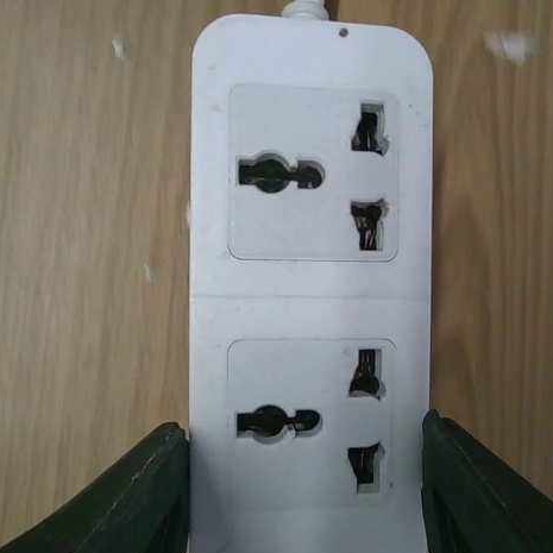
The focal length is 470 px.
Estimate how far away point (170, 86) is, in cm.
11.7
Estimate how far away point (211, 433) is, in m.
0.090
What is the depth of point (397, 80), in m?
0.094
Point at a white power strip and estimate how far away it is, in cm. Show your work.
Location: (310, 299)
Endpoints: (189, 284), (430, 286)
Apparent size = sqrt((430 - 189)^2 + (286 - 284)^2) = 241 px
True size ≈ 4.9 cm
Depth = focal length * true size / apparent size = 470 * 4.9 / 241 = 9.6 cm
